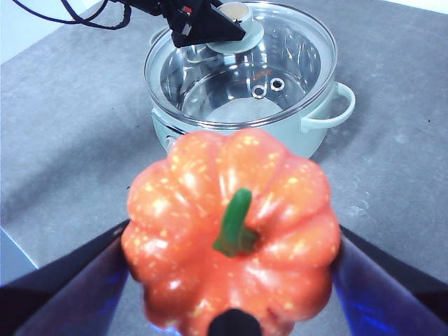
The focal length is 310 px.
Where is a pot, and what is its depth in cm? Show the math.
Position in the image: (301, 140)
Edge pixels: (143, 73), (337, 81)
Size in pixels = sqrt((337 - 143)**2 + (81 - 73)**2) = 194 px
Real size ~ 25.0 cm
Depth = focal length * real size / size in pixels = 310 * 25.0 / 194 = 39.9 cm
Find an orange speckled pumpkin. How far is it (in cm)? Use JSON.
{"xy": [280, 211], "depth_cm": 9.2}
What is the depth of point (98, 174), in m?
0.488
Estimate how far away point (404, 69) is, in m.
0.548
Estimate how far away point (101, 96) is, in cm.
59.2
